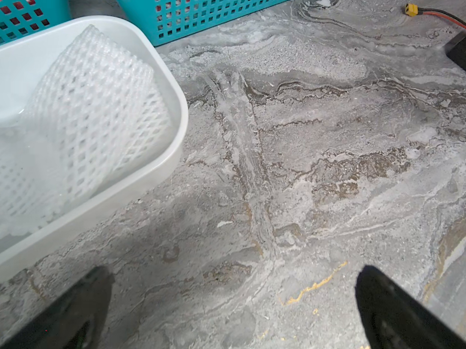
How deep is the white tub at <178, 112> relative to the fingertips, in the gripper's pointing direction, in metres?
0.131 m.
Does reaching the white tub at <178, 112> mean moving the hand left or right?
Left.
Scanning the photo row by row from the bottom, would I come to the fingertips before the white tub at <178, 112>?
Yes.
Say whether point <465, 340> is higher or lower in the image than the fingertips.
Lower.
